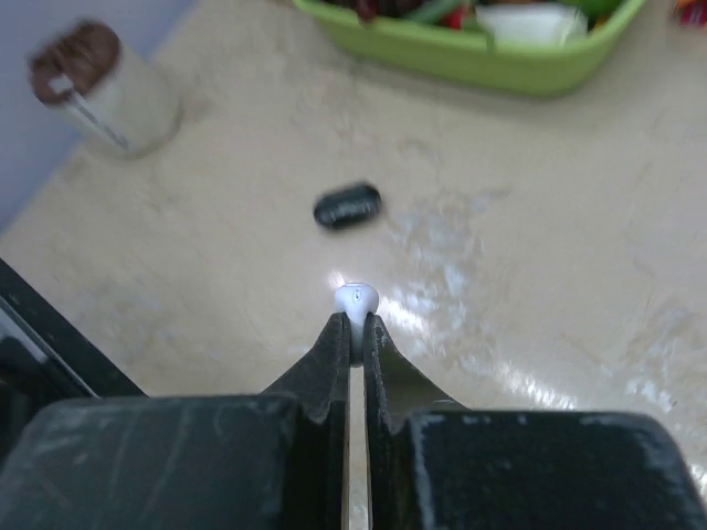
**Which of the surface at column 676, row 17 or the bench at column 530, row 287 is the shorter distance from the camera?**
That's the bench at column 530, row 287.

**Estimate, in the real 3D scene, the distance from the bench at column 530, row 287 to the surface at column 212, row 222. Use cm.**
About 33.4cm, straight-line.

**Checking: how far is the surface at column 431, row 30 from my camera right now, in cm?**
I'd say 38.1cm.

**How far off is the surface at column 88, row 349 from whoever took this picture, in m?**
0.463m from the camera.

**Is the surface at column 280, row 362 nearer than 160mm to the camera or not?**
No.

